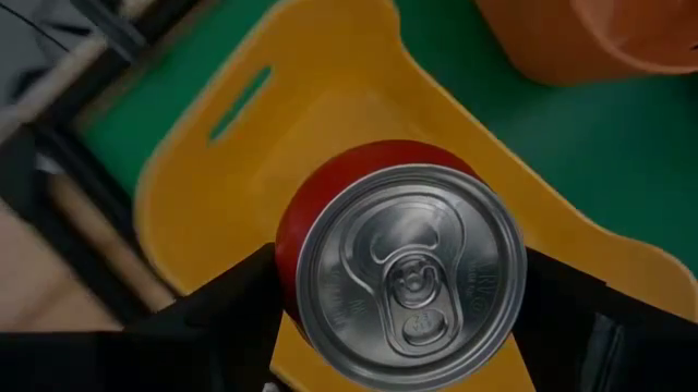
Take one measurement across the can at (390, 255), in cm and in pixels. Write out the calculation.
Real size ≈ 6.1 cm
Endpoints: (314, 172), (486, 361)
Apparent size = sqrt((486 - 314)^2 + (361 - 172)^2) = 256 px
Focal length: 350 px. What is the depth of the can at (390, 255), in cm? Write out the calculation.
Distance = focal length * real size / apparent size = 350 * 6.1 / 256 = 8.3 cm
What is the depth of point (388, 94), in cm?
28.6
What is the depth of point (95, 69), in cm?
28.1
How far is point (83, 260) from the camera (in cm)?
30.3
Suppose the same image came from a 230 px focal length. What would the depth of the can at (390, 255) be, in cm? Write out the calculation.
Distance = focal length * real size / apparent size = 230 * 6.1 / 256 = 5.5 cm
